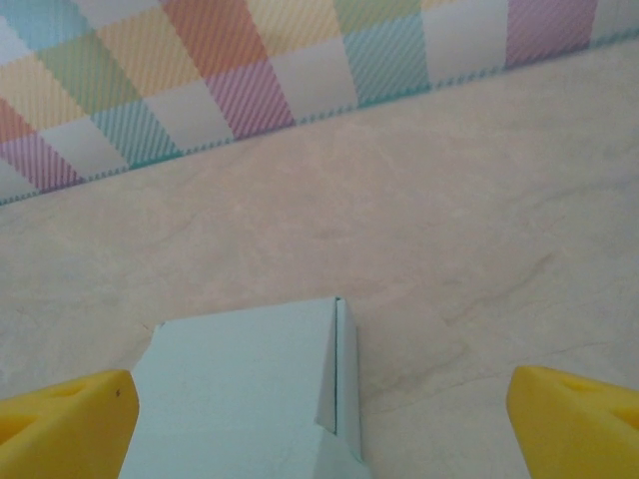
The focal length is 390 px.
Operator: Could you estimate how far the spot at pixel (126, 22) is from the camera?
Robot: Approximately 0.426 m.
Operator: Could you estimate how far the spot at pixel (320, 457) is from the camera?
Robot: Approximately 0.174 m.
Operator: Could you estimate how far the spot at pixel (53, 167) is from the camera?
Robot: Approximately 0.588 m.
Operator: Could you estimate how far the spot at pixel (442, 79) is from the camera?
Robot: Approximately 0.470 m.
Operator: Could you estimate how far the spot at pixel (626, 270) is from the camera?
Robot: Approximately 0.266 m.
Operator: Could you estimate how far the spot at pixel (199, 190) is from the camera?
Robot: Approximately 0.474 m.
